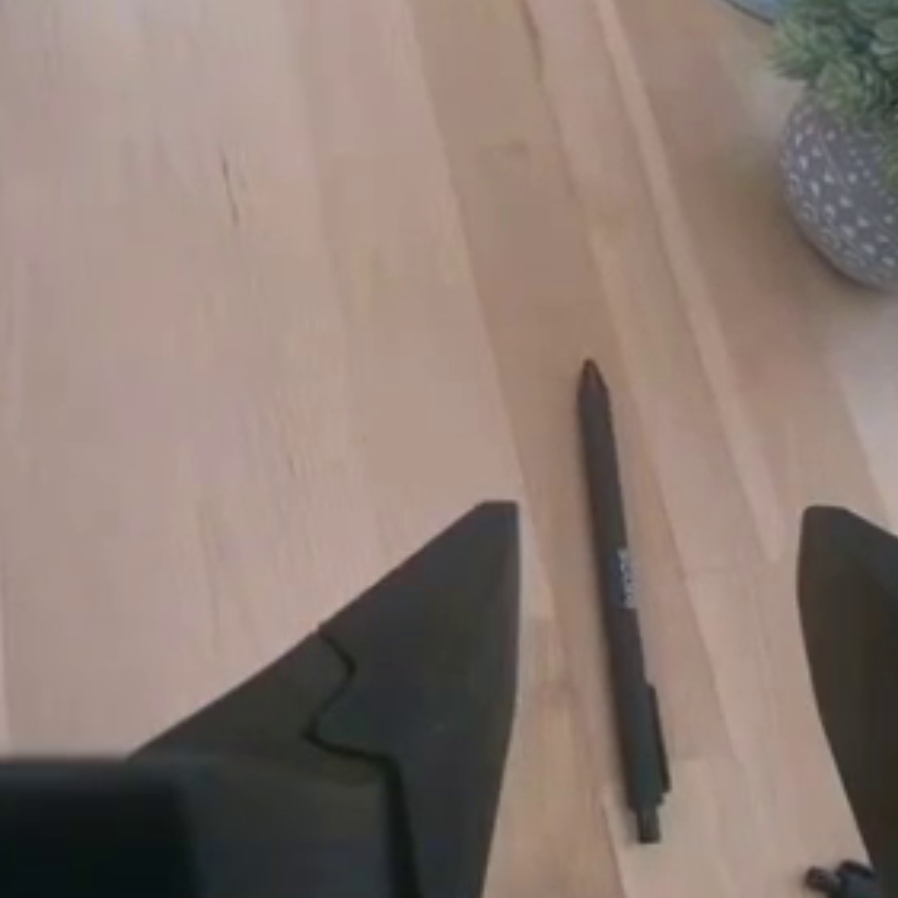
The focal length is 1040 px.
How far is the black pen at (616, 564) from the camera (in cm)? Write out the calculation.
Real span ≈ 14.4 cm
Opposite edges: (589, 361), (654, 840)
Span in the image = sqrt((654 - 589)^2 + (840 - 361)^2) = 483 px
Depth = focal length * real span / span in the image = 1040 * 14.4 / 483 = 31.0 cm
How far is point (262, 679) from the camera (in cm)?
6.7
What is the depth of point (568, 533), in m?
0.31
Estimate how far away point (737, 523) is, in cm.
33.9
